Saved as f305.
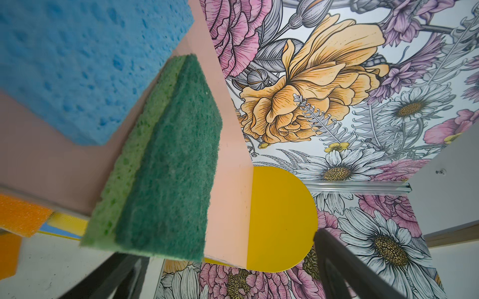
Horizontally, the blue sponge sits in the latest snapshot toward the left.
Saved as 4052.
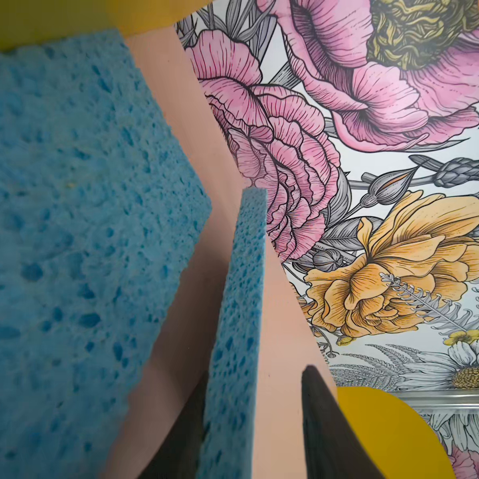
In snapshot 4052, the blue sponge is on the left.
